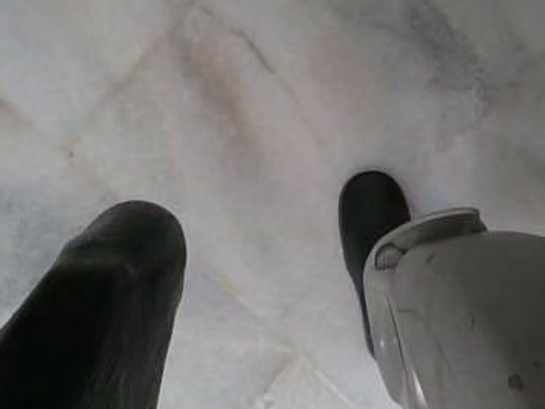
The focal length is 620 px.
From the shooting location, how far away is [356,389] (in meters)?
0.61

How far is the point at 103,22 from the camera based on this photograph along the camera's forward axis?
601 millimetres

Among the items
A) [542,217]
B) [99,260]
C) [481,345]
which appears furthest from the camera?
[542,217]

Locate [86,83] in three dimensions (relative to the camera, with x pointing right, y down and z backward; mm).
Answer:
(-174, -115, -609)

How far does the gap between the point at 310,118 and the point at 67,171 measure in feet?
0.78

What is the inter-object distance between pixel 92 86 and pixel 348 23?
0.25 meters

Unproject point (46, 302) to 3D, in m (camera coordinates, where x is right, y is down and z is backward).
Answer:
(-0.025, 0.011, -0.072)

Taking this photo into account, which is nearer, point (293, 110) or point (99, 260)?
point (99, 260)

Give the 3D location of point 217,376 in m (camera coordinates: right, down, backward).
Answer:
(-0.052, 0.168, -0.621)

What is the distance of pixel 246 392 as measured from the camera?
2.031ft

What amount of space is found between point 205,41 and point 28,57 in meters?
0.17

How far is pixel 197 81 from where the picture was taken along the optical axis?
0.60 metres

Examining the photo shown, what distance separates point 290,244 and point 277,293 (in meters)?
0.05

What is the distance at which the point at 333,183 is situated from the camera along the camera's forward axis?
23.30 inches

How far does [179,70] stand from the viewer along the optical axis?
0.60 meters

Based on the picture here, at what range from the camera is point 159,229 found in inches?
3.71

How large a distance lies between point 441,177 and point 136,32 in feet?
1.04

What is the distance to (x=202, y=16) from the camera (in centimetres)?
59.0

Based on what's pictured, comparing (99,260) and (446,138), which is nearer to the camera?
(99,260)

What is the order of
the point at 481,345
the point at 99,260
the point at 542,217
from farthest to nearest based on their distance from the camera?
1. the point at 542,217
2. the point at 481,345
3. the point at 99,260

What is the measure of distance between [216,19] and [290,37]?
7.2 cm

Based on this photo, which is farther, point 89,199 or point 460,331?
point 89,199

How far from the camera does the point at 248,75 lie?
59.1 cm
